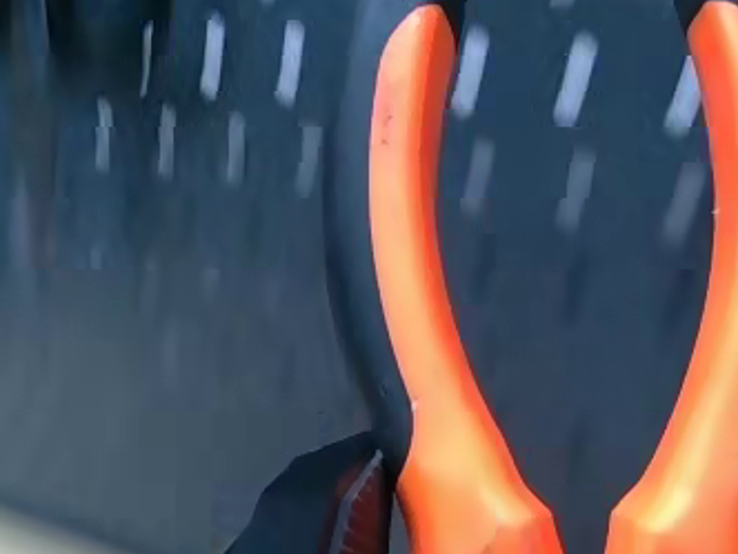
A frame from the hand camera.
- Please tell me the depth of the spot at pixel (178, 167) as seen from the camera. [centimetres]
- About 22.0 cm
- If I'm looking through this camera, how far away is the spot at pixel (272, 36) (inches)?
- About 7.7 in
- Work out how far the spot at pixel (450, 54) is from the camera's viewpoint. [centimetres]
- About 9.7 cm
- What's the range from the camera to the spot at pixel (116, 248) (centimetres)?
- About 24.1 cm
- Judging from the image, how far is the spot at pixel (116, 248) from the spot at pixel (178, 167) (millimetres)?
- About 35 mm
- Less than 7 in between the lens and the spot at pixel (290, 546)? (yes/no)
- Yes
